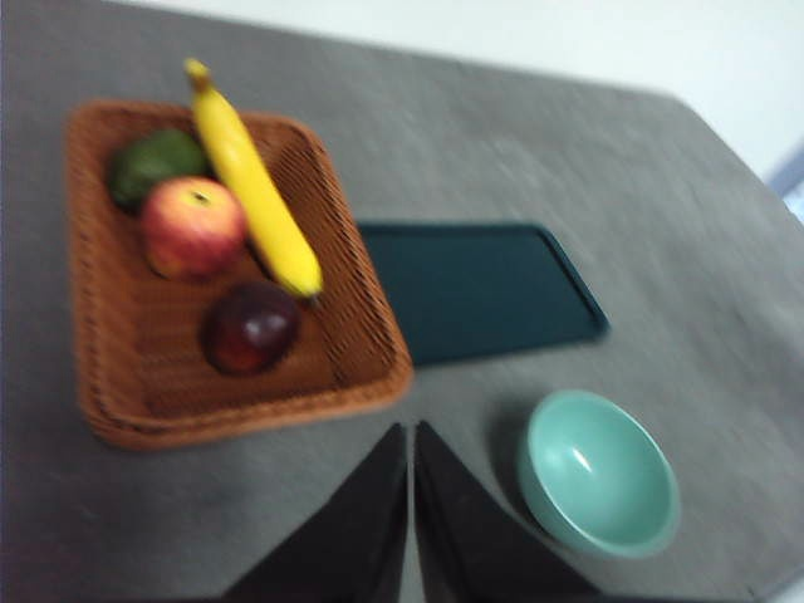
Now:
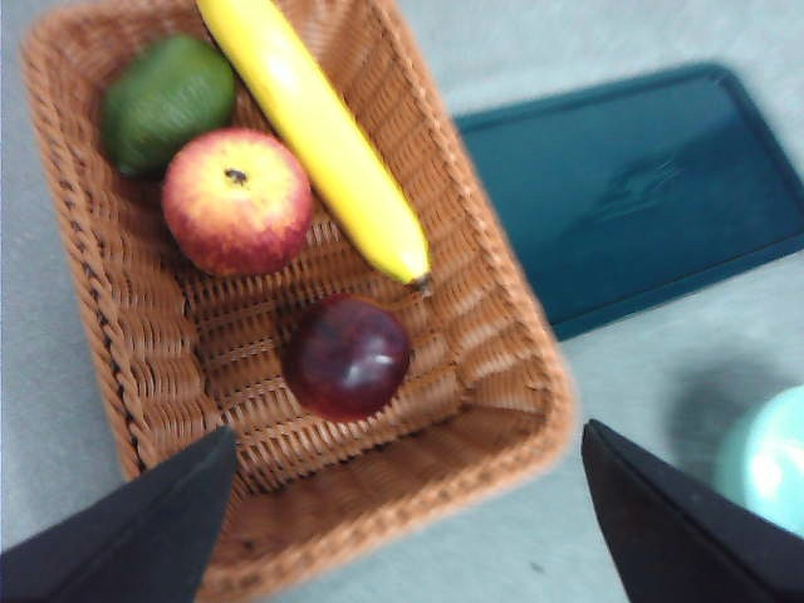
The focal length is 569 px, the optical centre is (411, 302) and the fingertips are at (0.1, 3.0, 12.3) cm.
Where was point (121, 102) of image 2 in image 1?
[126, 157]
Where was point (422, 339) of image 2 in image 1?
[311, 346]
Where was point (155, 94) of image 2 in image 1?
[151, 154]
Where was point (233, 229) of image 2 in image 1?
[189, 227]
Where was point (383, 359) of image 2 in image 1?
[275, 320]
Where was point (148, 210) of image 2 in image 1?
[126, 231]
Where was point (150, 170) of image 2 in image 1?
[134, 201]
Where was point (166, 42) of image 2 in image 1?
[164, 131]
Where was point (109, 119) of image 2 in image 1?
[115, 166]
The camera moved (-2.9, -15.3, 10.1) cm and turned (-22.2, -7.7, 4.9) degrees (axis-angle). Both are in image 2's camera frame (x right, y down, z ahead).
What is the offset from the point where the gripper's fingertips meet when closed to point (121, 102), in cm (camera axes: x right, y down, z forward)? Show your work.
Match in image 1: (126, 157)
Lens distortion: small
With the camera's turn undone = (126, 157) rotated by (22.2, 7.7, -4.9) degrees = (152, -71)
Disparity in y = -71 − 102 = -173 px
Pixels from centre = -71 − 302 = -373 px
Depth = (focal length × move down − pixels from centre × move ahead) / disparity = (569 × (-15.3) − (-373) × 10.1) / (-173) = (-8705.7 − (-3767.3)) / (-173) = -4938.4 / (-173) = 28.5 cm
Right of the camera = (x − centre x) × depth / focal length = (121 − 411) × 28.5 / 569 = -14.5 cm
Down from the camera = (y − centre y) × depth / focal length = (102 − 302) × 28.5 / 569 = -10.0 cm
Offset = (right, down, depth) − fingertips = (-14.5, -10.0, 28.5) − (0.1, 3.0, 12.3) = (-14.6, -13.0, 16.2) cm
If I closed now, would that point be between the fingertips? no
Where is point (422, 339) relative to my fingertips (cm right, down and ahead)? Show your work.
Match in image 1: (311, 346)
Lens distortion: small
With the camera's turn undone = (311, 346) rotated by (22.2, 7.7, -4.9) degrees = (381, 126)
Disparity in y = 126 − 339 = -213 px
Pixels from centre = 126 − 302 = -176 px
Depth = (focal length × move down − pixels from centre × move ahead) / disparity = (569 × (-15.3) − (-176) × 10.1) / (-213) = (-8705.7 − (-1777.6)) / (-213) = -6928.1 / (-213) = 32.5 cm
Right of the camera = (x − centre x) × depth / focal length = (422 − 411) × 32.5 / 569 = 0.6 cm
Down from the camera = (y − centre y) × depth / focal length = (339 − 302) × 32.5 / 569 = 2.1 cm
Offset = (right, down, depth) − fingertips = (0.6, 2.1, 32.5) − (0.1, 3.0, 12.3) = (0.5, -0.9, 20.2) cm
If I closed now, would that point be between the fingertips? no
